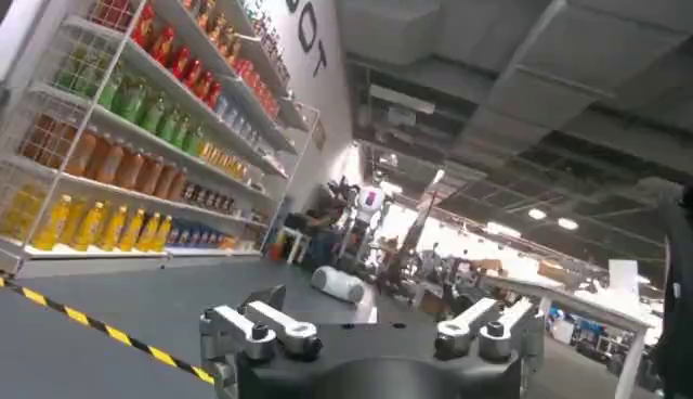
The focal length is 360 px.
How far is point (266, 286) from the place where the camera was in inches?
126.99

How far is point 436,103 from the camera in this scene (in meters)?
6.095

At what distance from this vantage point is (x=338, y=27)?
5021mm

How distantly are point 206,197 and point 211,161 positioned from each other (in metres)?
0.301

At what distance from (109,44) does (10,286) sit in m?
1.018

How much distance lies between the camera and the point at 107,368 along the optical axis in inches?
42.90

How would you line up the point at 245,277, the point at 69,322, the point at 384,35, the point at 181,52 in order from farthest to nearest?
the point at 384,35 → the point at 245,277 → the point at 181,52 → the point at 69,322

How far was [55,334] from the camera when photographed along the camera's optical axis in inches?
45.50

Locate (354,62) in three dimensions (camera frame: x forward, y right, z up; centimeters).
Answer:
(584.3, 6.1, 235.1)

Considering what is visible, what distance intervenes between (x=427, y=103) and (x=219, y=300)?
15.730ft

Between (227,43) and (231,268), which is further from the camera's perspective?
(231,268)

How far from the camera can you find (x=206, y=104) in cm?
205.4

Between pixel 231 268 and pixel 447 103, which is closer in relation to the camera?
pixel 231 268

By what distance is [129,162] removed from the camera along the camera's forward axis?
177.7 centimetres

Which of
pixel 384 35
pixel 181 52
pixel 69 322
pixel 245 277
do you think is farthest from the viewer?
pixel 384 35

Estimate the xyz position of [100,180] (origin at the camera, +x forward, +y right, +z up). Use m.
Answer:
(1.657, -1.170, 0.122)

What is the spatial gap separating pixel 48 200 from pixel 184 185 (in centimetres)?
96.1

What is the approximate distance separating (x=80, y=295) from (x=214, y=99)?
1.267m

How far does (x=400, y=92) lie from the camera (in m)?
6.347

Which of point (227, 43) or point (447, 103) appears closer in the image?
point (227, 43)

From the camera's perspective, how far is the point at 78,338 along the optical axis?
1.186 metres

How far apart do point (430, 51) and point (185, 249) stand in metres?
4.273

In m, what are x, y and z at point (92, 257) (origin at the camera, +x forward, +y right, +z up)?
(1.780, -1.296, -0.254)
